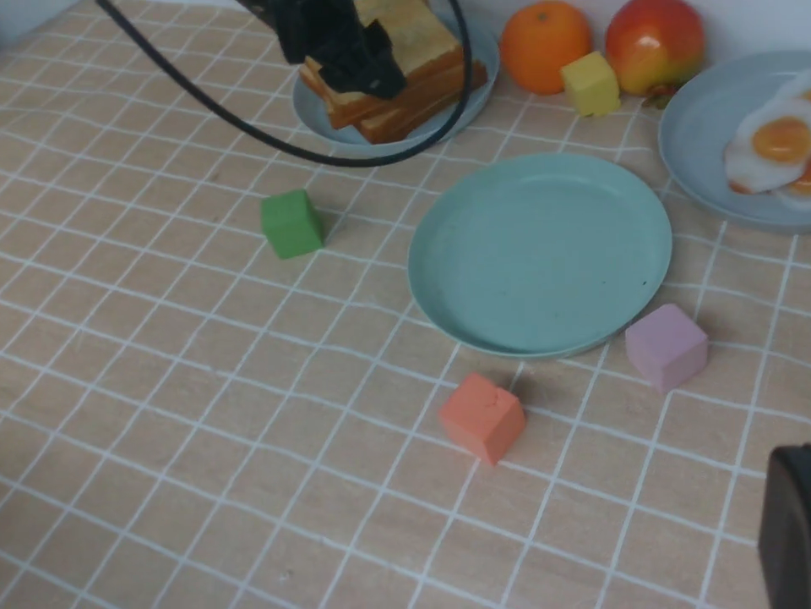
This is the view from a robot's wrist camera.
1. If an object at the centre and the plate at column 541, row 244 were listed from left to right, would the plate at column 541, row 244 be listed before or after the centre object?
After.
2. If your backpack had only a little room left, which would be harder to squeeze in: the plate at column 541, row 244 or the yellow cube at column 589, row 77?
The plate.
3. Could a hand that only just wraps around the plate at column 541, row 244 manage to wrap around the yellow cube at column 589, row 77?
Yes.
